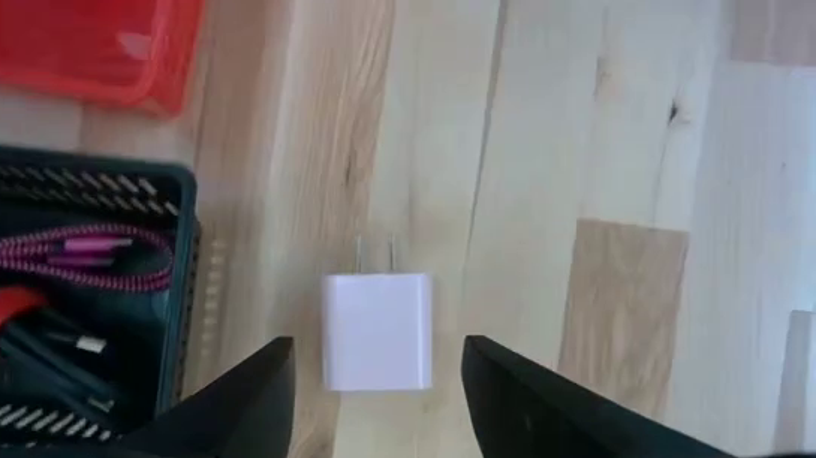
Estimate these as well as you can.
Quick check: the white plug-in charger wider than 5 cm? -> Nope.
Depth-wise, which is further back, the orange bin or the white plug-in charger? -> The orange bin.
